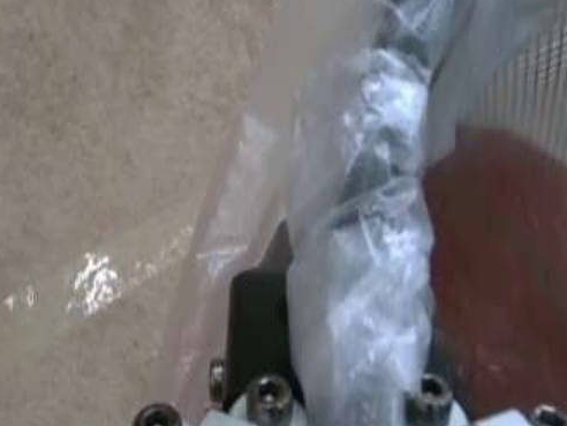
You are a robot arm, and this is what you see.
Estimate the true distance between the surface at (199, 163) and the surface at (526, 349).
It's about 41.6 cm.

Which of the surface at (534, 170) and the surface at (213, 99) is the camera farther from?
The more distant is the surface at (213, 99).

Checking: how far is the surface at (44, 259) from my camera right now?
Somewhere near 48.4 cm.

